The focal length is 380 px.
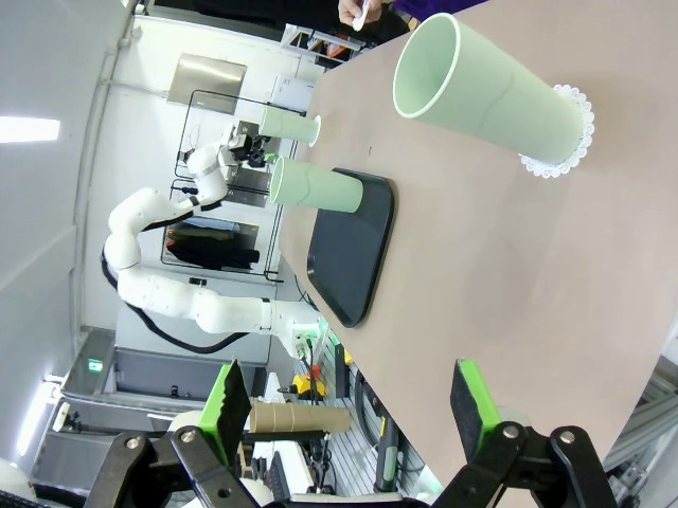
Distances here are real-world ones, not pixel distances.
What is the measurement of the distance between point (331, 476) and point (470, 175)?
90.6cm

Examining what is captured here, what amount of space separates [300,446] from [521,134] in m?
1.112

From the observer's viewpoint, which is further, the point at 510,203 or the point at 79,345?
the point at 79,345

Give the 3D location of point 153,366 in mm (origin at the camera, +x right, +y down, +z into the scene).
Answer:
(-2596, 1368, 4715)

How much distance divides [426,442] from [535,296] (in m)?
0.230

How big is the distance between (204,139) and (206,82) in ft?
2.230

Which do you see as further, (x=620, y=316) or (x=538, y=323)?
(x=538, y=323)

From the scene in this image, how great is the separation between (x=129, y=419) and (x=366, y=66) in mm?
3930

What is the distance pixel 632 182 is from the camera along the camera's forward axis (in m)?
0.236

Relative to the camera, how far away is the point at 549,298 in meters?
0.309

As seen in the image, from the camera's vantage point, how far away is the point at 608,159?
0.260m

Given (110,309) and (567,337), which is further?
(110,309)

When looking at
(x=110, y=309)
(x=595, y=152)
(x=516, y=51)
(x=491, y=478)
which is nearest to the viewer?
(x=491, y=478)

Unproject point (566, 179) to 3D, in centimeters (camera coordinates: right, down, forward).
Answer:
(20.4, -8.0, 30.2)

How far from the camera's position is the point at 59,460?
266.8cm

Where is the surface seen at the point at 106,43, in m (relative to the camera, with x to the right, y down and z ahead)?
(-2.520, -2.388, 3.048)

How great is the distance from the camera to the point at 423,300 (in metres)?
0.489

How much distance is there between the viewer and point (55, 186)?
291.3cm

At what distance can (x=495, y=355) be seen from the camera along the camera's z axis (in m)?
0.360

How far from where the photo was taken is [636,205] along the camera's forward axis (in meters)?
0.234

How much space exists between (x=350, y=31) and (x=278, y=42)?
7.216 feet

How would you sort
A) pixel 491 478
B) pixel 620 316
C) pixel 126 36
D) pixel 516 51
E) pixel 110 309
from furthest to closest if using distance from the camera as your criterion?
pixel 110 309, pixel 126 36, pixel 516 51, pixel 620 316, pixel 491 478

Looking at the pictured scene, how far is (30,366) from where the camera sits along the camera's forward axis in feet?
9.030
